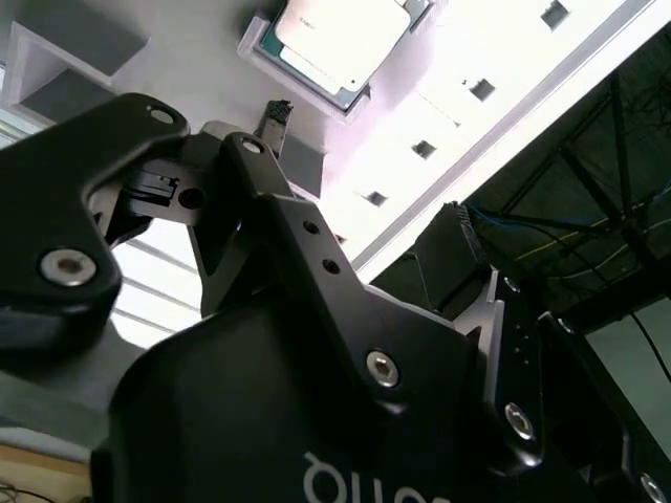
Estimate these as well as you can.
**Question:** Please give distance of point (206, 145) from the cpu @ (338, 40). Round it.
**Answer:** 8 centimetres.

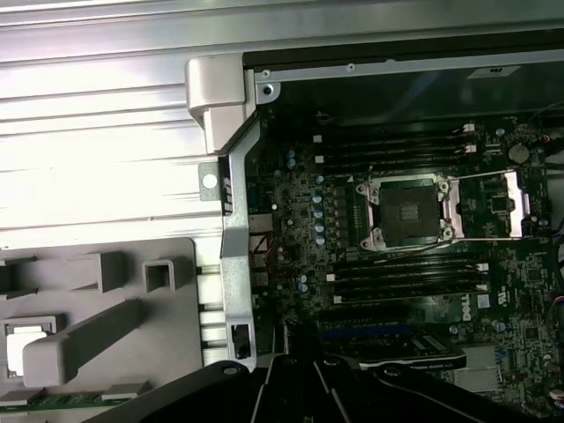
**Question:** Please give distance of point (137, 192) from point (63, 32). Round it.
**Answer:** 20 centimetres.

